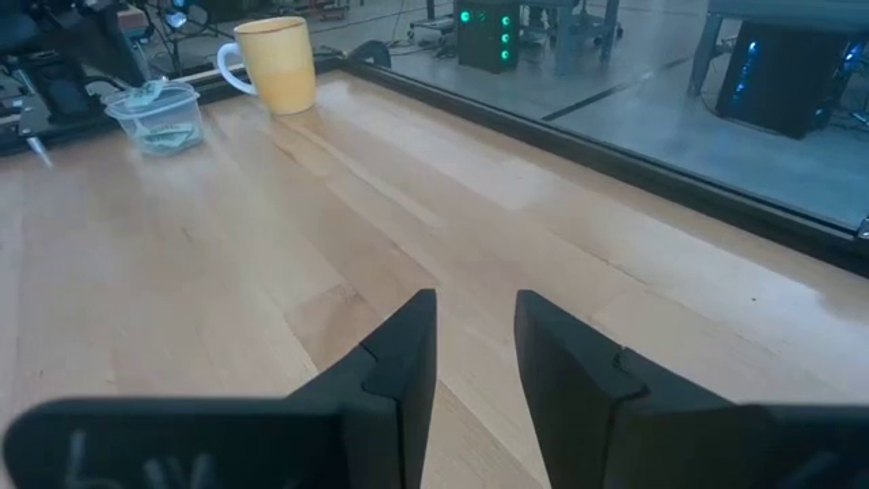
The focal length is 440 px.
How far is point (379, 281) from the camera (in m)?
0.302
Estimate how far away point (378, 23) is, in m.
4.090
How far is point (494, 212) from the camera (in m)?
0.359
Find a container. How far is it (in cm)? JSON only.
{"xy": [155, 109], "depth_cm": 46.7}
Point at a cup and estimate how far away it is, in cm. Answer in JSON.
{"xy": [273, 41], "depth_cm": 51.1}
